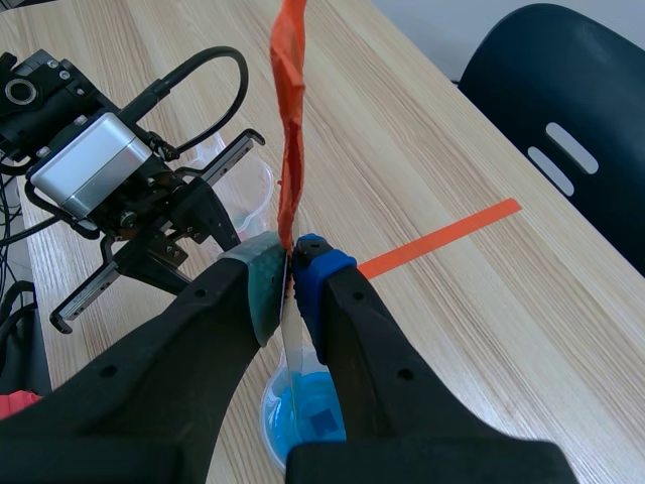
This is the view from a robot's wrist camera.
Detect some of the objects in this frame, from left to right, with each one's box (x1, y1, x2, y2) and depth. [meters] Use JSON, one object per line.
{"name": "clear plastic cup", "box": [186, 133, 274, 255], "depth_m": 0.480}
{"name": "orange tape strip", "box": [359, 199, 521, 279], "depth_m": 0.434}
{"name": "dark blue plastic chair", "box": [459, 4, 645, 275], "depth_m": 0.568}

